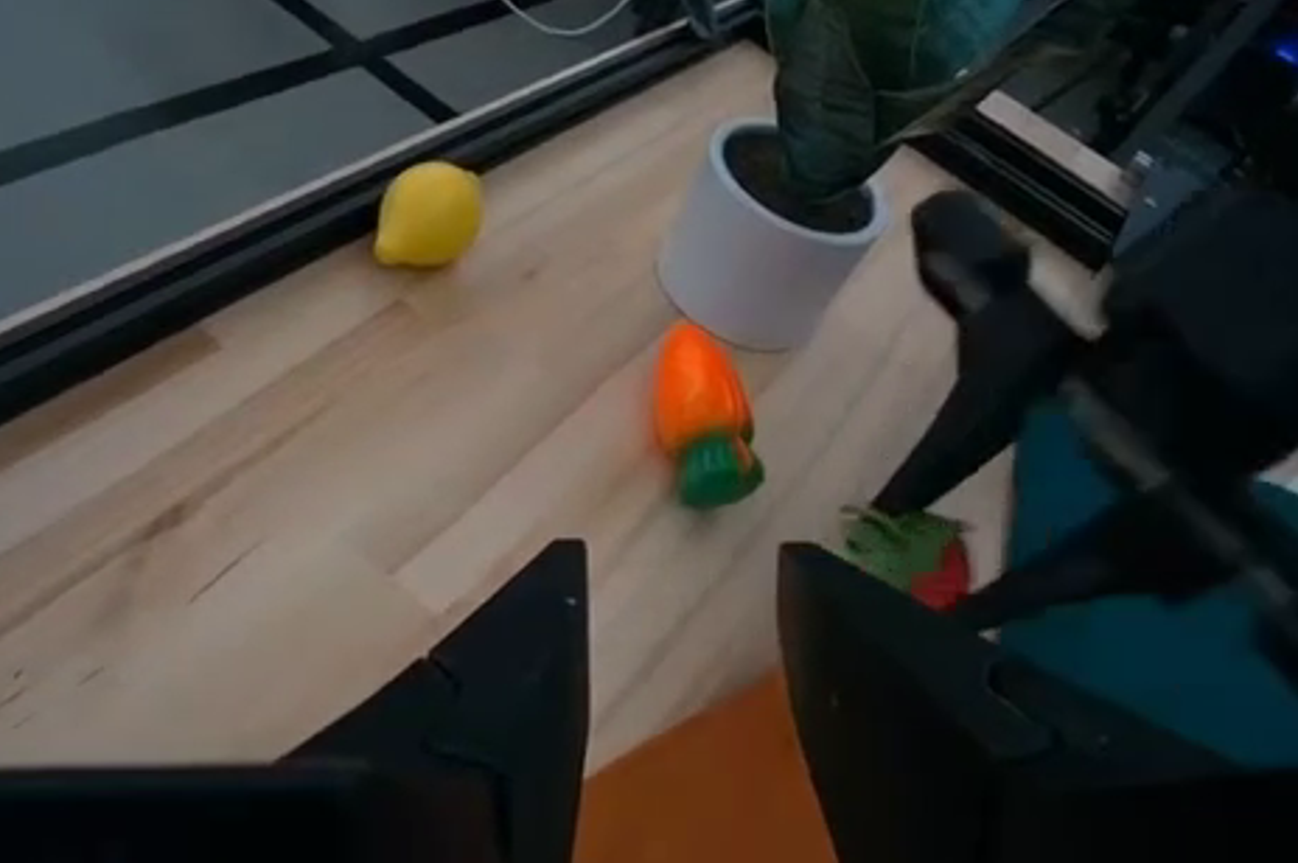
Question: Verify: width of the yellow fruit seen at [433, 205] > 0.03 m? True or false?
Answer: True.

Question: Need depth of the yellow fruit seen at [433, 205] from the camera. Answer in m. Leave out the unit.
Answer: 0.403

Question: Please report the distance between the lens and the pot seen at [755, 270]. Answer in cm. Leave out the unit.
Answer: 42.7

